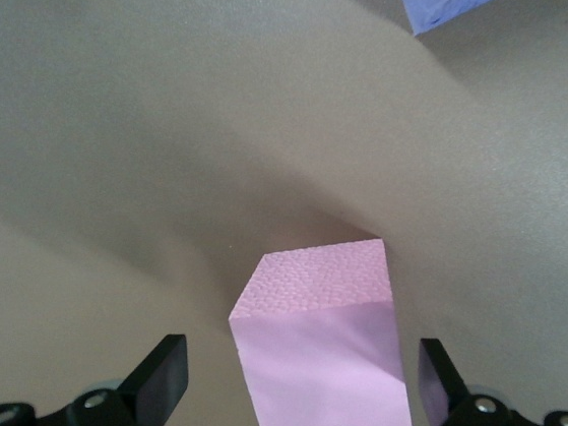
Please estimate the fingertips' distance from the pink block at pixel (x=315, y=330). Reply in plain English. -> The gap between the jaw tips and the pink block at pixel (x=315, y=330) is about 0.037 m.
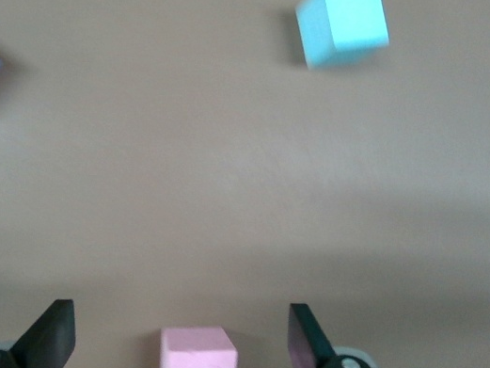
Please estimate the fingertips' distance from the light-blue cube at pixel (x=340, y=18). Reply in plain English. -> The gap between the jaw tips and the light-blue cube at pixel (x=340, y=18) is about 0.303 m.
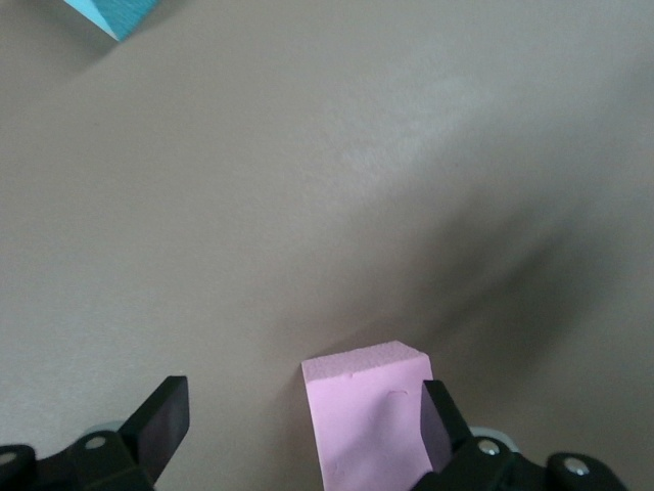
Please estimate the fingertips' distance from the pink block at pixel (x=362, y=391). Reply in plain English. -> The gap between the jaw tips and the pink block at pixel (x=362, y=391) is about 0.031 m.
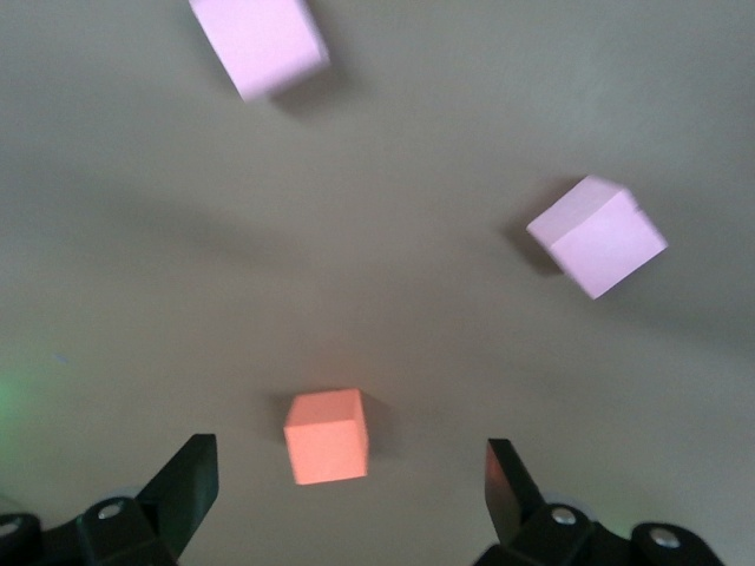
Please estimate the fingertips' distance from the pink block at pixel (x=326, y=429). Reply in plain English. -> The gap between the jaw tips and the pink block at pixel (x=326, y=429) is about 0.246 m.
